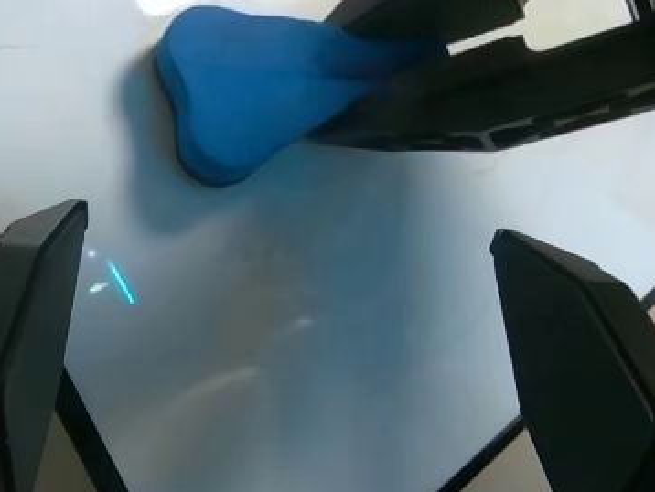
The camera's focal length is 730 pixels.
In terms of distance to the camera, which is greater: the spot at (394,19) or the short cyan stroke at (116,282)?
I'd go with the spot at (394,19).

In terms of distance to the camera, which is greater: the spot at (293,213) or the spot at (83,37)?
I'd go with the spot at (293,213).

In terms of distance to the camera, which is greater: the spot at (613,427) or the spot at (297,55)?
I'd go with the spot at (297,55).

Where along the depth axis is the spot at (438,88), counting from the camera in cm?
The depth is 15.8 cm.

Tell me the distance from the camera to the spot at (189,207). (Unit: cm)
Close to 15.9 cm.

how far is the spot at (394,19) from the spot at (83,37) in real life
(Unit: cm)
They're about 7.3 cm apart.

